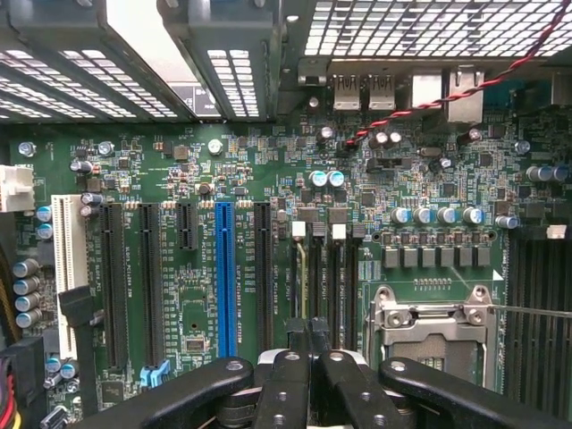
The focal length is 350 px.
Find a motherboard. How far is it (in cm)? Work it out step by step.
Position in the image: (207, 234)
Edges: (18, 274), (509, 245)
Apparent size = √((509 − 18)² + (274 − 245)²) = 492 px
True size ≈ 27.4 cm
Distance = focal length × true size / apparent size = 350 × 27.4 / 492 = 19.5 cm
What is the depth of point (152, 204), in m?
0.188
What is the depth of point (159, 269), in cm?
19.5
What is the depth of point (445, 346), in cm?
20.1
